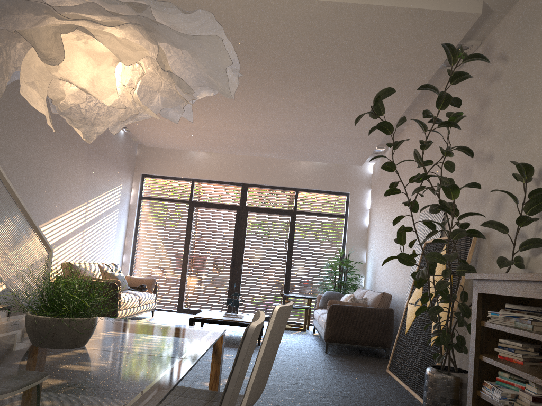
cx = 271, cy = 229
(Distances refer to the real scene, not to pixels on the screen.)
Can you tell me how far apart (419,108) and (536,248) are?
12.3 feet

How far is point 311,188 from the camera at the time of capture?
10.1 m

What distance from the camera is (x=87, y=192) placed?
7.86 metres

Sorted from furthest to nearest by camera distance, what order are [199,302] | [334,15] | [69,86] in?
[199,302] → [334,15] → [69,86]

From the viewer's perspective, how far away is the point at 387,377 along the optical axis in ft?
17.2

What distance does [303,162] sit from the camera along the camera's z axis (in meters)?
10.1

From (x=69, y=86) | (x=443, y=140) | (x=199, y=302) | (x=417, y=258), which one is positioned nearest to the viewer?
(x=69, y=86)

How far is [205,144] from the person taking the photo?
30.2 ft

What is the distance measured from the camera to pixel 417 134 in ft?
22.4

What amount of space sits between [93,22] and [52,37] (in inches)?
7.1

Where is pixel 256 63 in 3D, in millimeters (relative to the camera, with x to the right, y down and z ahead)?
(-162, -1911, 5404)

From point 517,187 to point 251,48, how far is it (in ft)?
9.92

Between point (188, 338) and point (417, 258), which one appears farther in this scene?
point (417, 258)

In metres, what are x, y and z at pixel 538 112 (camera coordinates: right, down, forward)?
(2.00, -0.87, 3.52)

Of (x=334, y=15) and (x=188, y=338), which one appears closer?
(x=188, y=338)

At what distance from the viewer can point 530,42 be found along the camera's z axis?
373cm

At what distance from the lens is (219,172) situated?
1015 centimetres

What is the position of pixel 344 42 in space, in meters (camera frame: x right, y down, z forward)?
(0.74, -1.89, 4.74)

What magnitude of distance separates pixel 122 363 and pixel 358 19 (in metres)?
3.89

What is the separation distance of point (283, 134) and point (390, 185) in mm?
3707

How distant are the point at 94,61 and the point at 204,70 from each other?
0.37 m

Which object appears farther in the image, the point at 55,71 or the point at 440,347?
the point at 440,347

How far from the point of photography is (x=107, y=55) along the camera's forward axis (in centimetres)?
159
